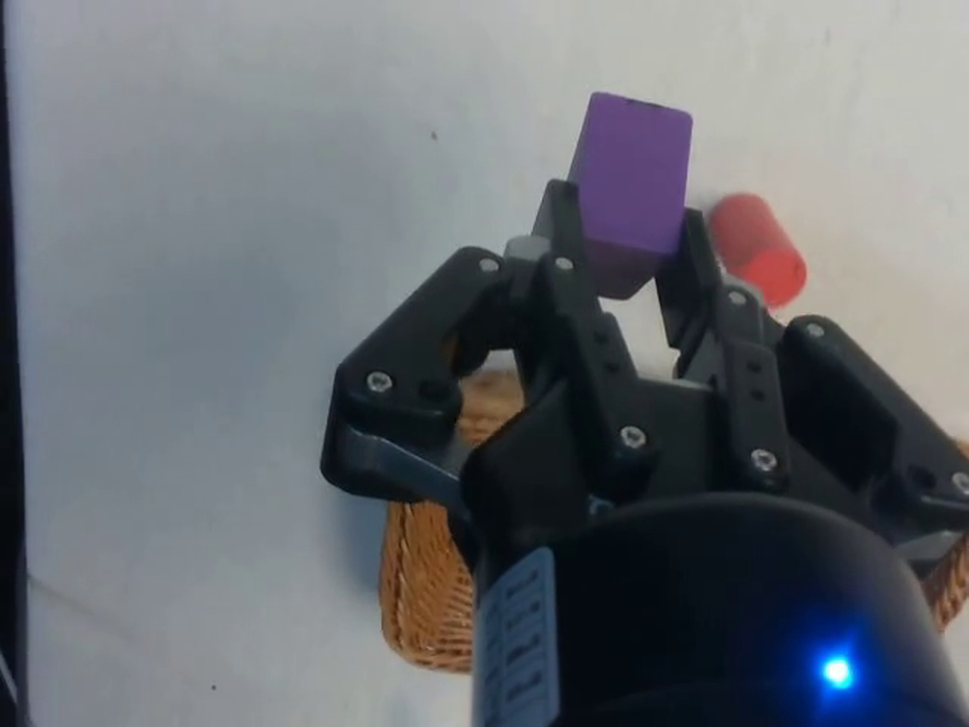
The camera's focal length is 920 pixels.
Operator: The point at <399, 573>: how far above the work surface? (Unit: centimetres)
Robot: 6.3 cm
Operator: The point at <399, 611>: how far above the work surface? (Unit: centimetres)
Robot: 6.3 cm
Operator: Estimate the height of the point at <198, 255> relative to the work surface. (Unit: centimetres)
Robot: 0.0 cm
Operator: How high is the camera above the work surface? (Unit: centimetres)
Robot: 40.5 cm
